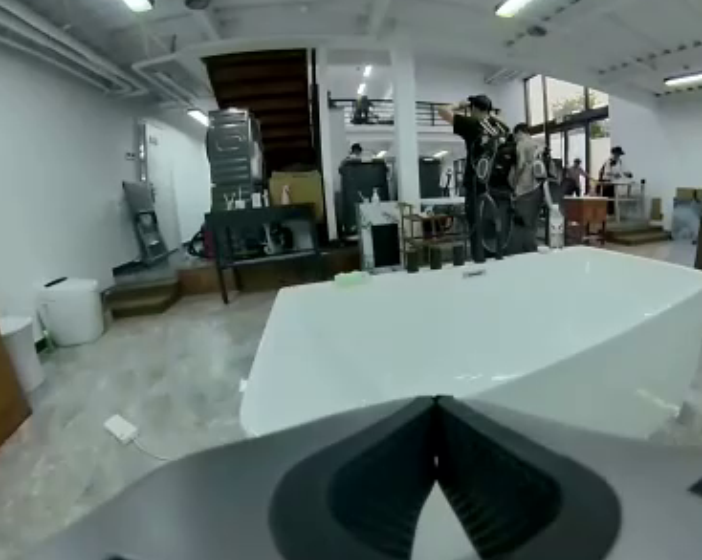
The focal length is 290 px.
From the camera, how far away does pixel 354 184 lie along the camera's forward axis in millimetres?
3336

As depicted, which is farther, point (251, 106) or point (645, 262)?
point (251, 106)

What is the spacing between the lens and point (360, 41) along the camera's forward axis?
268.4 centimetres

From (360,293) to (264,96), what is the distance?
3.822m

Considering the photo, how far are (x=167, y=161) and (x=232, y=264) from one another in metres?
3.207

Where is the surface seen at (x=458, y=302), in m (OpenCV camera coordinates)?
(0.398, 0.091, 1.032)

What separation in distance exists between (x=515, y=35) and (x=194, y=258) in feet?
16.340

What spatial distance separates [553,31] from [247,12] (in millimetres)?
3418

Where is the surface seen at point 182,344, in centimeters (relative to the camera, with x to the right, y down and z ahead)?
(-123.2, 47.2, 205.8)

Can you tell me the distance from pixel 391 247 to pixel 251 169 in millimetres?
1847

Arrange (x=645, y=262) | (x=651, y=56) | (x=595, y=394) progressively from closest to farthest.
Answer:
1. (x=595, y=394)
2. (x=645, y=262)
3. (x=651, y=56)

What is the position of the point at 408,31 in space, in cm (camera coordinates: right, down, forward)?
(50.6, -289.5, 264.4)

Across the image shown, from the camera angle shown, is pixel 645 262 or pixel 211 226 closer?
pixel 645 262

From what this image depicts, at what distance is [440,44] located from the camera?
9.006 feet

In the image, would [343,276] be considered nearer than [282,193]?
Yes

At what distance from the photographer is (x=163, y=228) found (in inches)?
174.93

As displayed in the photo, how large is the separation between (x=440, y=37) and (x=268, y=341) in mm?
3870

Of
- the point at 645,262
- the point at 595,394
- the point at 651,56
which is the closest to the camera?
the point at 595,394

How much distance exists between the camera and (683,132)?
255.7 cm

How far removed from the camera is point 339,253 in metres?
3.303

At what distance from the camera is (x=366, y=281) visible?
1041 millimetres

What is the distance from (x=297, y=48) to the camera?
2.974 metres

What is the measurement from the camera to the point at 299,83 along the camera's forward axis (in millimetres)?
3445
